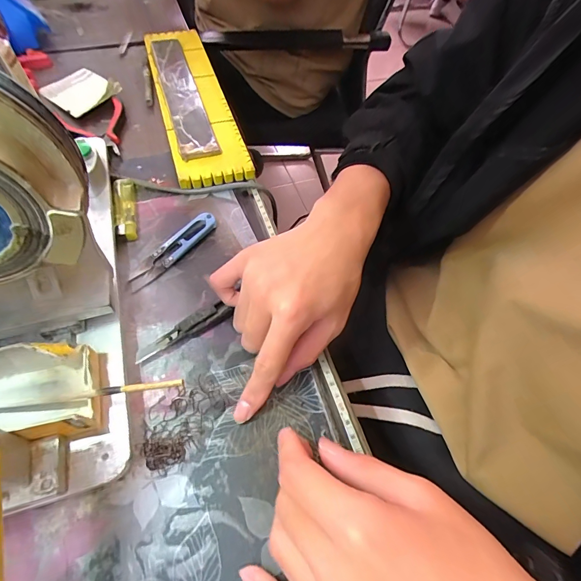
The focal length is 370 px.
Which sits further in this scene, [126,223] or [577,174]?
[126,223]

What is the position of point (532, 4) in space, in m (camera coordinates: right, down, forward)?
(0.166, -0.196, 0.253)

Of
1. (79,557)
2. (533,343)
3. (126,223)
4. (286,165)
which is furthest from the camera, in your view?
(286,165)

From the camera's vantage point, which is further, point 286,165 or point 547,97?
point 286,165

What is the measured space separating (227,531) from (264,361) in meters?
0.105

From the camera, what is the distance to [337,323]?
10.62 inches

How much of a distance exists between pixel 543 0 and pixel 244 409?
0.339 metres

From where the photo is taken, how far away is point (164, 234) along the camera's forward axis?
0.354 meters

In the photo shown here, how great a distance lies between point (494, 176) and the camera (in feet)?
0.878

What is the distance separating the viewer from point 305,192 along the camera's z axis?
1373 mm

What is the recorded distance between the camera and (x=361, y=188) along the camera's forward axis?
0.981ft

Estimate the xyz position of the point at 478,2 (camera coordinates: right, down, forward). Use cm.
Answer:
(14.9, -22.8, 29.1)

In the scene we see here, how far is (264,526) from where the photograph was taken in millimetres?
229

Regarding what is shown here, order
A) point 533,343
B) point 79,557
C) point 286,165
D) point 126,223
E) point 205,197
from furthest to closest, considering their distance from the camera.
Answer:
point 286,165, point 205,197, point 126,223, point 533,343, point 79,557

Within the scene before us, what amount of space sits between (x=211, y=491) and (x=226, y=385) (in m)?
0.070

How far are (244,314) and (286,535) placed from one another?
139mm

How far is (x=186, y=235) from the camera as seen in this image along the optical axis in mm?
355

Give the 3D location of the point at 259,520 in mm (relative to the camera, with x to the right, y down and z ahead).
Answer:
(-19, 144, 231)

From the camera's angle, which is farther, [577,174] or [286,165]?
[286,165]

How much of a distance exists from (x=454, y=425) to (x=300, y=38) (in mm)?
679

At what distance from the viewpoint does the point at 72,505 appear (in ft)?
0.755

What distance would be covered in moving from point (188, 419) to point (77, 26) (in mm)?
574

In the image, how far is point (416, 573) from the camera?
146 mm
